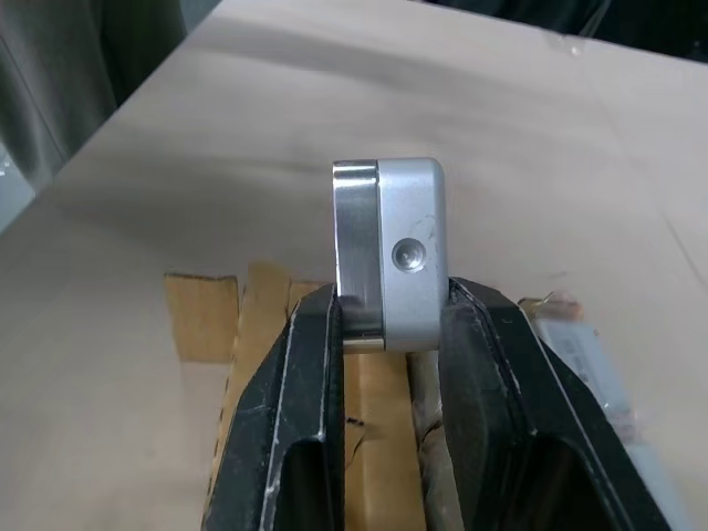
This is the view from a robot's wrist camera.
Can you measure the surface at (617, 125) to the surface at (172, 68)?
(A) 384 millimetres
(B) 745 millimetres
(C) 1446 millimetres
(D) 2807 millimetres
A
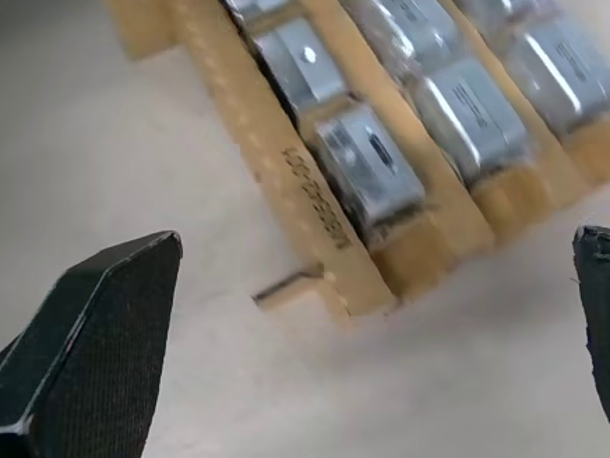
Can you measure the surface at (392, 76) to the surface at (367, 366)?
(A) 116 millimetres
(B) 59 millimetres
A
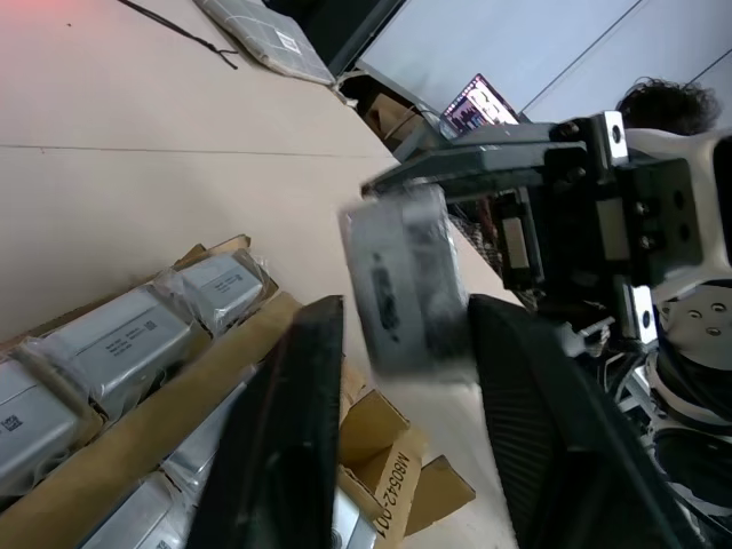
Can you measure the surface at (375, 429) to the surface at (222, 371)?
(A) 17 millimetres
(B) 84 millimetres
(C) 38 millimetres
B
